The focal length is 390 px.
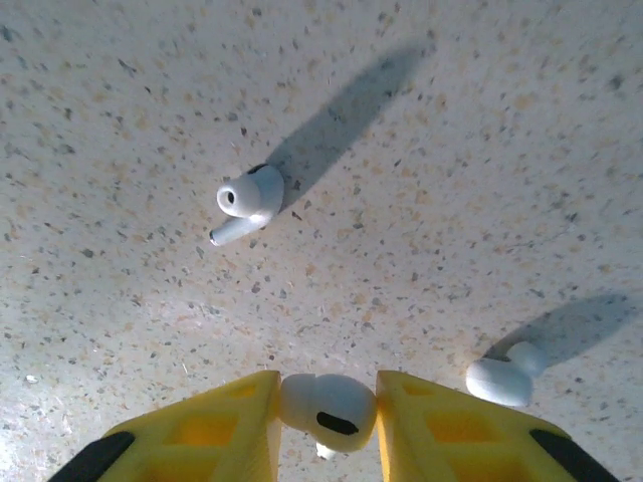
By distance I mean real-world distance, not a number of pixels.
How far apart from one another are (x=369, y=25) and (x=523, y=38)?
0.045m

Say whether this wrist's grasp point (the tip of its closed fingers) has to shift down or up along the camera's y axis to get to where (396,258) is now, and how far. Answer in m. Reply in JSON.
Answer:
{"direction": "up", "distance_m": 0.030}

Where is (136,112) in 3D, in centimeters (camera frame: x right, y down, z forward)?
(-6.1, -4.3, 12.8)

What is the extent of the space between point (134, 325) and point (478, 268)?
0.127 m

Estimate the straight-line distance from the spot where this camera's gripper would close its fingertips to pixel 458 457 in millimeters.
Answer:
40

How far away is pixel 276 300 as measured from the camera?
141 millimetres

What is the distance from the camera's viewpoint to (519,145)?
12.1cm

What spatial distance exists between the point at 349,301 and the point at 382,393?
0.185 ft

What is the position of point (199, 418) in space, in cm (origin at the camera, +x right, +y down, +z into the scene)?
(-2.2, 3.1, 7.1)

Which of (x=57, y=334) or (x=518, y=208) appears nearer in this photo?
(x=518, y=208)

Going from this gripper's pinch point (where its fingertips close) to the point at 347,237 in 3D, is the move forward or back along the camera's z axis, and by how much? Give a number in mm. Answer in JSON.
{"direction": "forward", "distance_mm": 40}

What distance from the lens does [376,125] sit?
123 mm

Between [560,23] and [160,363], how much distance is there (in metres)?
0.175

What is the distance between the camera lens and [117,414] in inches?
6.23

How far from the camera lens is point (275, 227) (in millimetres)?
134

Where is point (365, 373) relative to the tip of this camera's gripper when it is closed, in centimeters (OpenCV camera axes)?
(1.4, 1.3, 5.2)

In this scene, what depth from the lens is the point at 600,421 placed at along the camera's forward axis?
0.143 metres

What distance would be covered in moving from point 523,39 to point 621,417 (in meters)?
0.135

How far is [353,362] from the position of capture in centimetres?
14.4

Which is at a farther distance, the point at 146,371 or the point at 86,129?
the point at 146,371

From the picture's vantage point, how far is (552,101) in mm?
118

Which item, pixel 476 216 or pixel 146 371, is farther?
pixel 146 371

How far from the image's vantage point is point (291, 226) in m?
0.134

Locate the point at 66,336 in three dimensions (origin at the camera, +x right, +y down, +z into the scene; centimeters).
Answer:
(-9.9, 3.6, 15.1)

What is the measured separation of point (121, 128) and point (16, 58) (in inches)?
1.55
